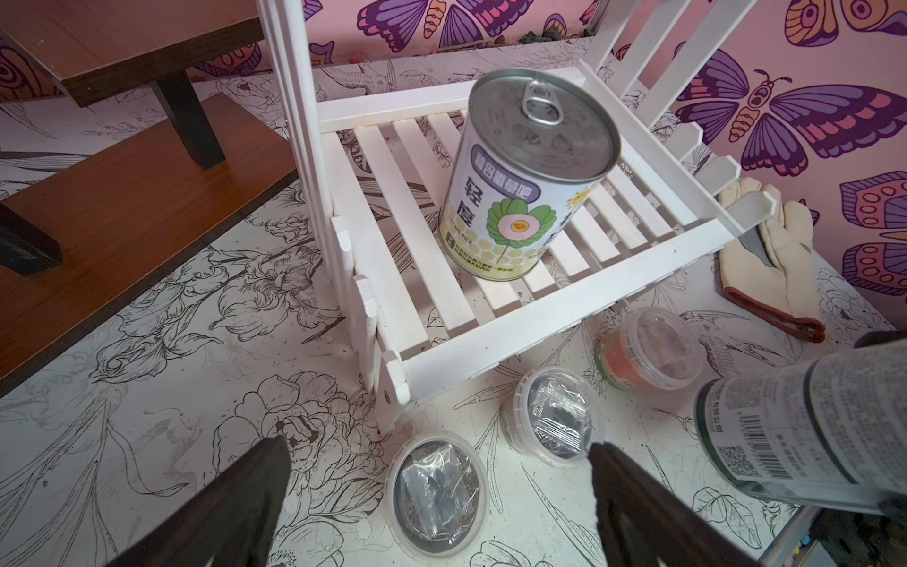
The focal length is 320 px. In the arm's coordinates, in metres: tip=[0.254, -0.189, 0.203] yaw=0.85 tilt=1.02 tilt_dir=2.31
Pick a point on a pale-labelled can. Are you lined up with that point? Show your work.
Pale-labelled can: pixel (530, 181)
Spot straight below the gripper: (404, 470)
Offset right in the picture ≈ 0.035 m
Offset up in the picture ≈ 0.096 m
Picture right, in the arm's axes = (cos(yaw), sin(yaw)) = (cos(0.85), sin(0.85)) = (0.660, 0.751)
Picture up, in the arm's axes = (-sin(yaw), cos(yaw)) = (-0.751, 0.660)
Move = offset right * picture right + offset up * picture up = 0.035 * (0.660, 0.751) + 0.096 * (-0.751, 0.660) = (-0.049, 0.090) m
Goal = tip + move = (0.254, -0.189) + (-0.049, 0.090) = (0.205, -0.099) m
Length of the move = sqrt((-0.049)^2 + 0.090^2) = 0.102 m
Lined up (within 0.02 m)? 0.102 >= 0.02, so no
